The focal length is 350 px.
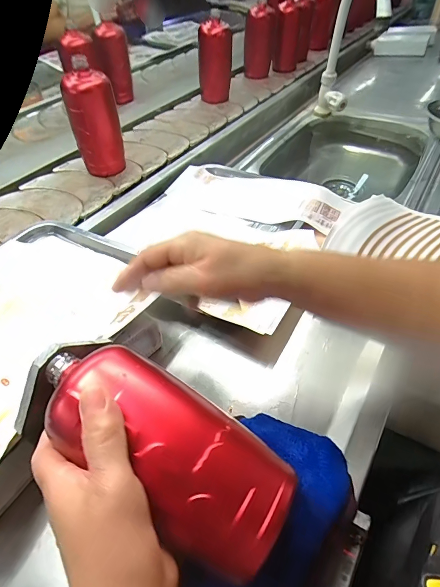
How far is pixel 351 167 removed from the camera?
2.908ft

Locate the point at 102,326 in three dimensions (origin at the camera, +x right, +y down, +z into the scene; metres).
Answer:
(-0.127, 0.036, 0.376)

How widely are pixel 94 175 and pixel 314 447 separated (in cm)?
63.5

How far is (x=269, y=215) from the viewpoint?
1.915 ft

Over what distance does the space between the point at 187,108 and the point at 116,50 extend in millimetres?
211

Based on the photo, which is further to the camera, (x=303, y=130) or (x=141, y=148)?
(x=303, y=130)

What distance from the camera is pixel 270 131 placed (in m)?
0.947

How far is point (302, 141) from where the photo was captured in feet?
3.151

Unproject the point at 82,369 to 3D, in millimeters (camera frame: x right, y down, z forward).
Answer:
(-98, 54, 248)

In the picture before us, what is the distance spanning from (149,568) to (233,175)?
636 millimetres

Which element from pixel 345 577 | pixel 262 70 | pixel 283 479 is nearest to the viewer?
pixel 283 479

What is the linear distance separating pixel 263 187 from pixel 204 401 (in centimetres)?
49.0

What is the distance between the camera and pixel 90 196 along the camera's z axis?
2.076 feet

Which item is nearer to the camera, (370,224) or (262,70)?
(370,224)

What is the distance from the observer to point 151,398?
24.2 centimetres

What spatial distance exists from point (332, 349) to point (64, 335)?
0.303m

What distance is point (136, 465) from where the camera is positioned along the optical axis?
20.4 centimetres

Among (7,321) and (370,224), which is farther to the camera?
(370,224)

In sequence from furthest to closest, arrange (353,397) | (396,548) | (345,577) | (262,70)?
(262,70) > (353,397) > (396,548) > (345,577)

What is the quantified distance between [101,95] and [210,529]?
0.649 metres

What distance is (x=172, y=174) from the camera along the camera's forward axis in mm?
657

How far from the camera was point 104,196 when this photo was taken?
2.044 feet

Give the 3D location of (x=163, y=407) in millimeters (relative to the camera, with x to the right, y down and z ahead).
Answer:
(-39, 78, 240)
